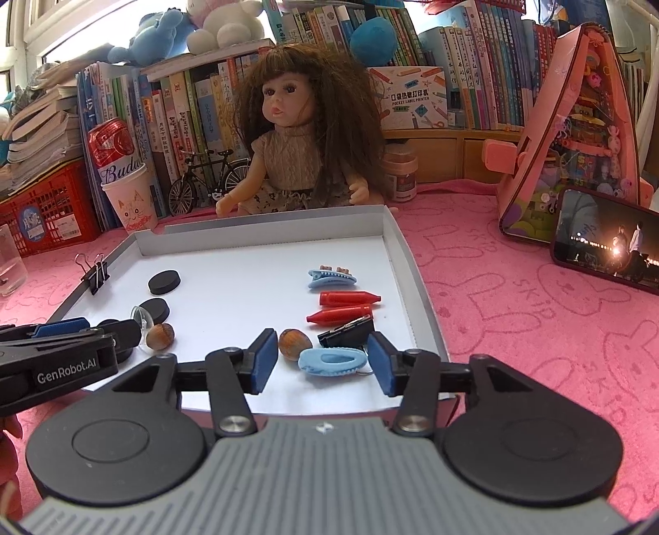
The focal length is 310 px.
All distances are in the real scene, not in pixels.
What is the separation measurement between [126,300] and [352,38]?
0.450 m

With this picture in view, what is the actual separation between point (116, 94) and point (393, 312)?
1.725 feet

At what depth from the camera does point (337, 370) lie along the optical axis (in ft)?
0.552

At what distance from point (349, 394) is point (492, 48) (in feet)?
1.775

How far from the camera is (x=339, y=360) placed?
0.172 meters

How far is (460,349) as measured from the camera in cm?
18.3

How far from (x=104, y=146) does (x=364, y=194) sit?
14.24 inches

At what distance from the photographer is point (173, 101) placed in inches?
15.79

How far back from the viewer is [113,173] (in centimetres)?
34.7

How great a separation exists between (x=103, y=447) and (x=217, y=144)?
486 mm

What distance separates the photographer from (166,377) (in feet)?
0.234

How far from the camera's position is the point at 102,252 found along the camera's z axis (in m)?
0.381

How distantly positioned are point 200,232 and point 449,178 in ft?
1.193

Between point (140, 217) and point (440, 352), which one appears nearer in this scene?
point (440, 352)

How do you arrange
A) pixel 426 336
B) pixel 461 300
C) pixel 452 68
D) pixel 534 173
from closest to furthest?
pixel 426 336 → pixel 461 300 → pixel 534 173 → pixel 452 68

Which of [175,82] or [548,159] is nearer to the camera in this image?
[548,159]

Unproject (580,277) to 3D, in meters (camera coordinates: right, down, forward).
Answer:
(0.246, 0.014, 0.221)

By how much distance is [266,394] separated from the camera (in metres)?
0.170

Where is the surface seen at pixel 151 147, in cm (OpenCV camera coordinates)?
(-29.2, -19.3, 42.6)

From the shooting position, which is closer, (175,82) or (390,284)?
(390,284)

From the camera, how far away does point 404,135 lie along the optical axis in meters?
0.408

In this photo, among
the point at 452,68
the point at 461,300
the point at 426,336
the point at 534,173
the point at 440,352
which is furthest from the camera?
the point at 452,68

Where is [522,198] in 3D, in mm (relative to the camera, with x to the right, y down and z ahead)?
(204, -67, 267)
